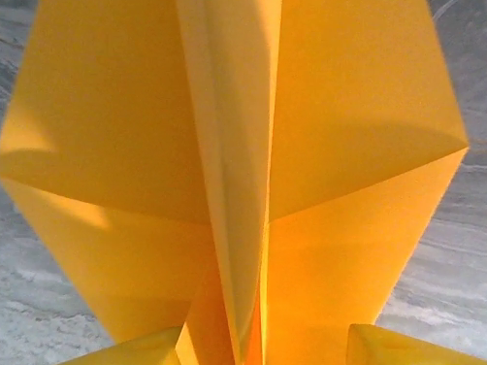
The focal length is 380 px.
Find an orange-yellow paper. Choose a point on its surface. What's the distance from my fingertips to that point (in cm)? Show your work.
Where the fingertips would meet: pixel (269, 346), depth ≈ 9.3 cm
Orange-yellow paper: pixel (232, 145), depth ≈ 9.2 cm
Ahead = object depth - fingertip depth = 9.2 - 9.3 = -0.1 cm
Right of the fingertips ≈ -0.9 cm
Down from the fingertips ≈ -4.9 cm
Distance = √(ahead² + right² + down²) = √((-0.1)² + (-0.9)² + (-4.9)²) = 5.0 cm
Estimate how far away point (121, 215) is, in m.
0.102
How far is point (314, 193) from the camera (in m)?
0.101
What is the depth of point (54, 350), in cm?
11.8
